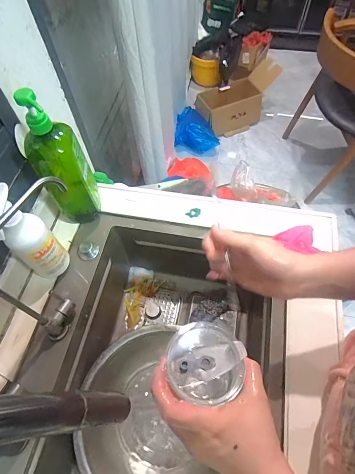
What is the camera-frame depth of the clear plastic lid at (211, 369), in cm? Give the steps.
Opposite edges: (203, 321), (204, 406)
Real span across the view ~ 9.2 cm
Apparent span = sqrt((204 - 203)**2 + (406 - 321)**2) = 85 px
Focal length ~ 300 px
Depth = focal length * real span / apparent span = 300 * 9.2 / 85 = 32.5 cm
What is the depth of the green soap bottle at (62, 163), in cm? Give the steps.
Opposite edges: (21, 87), (88, 222)
Real span across the view ~ 28.1 cm
Apparent span = sqrt((88 - 21)**2 + (222 - 87)**2) = 151 px
Depth = focal length * real span / apparent span = 300 * 28.1 / 151 = 55.8 cm
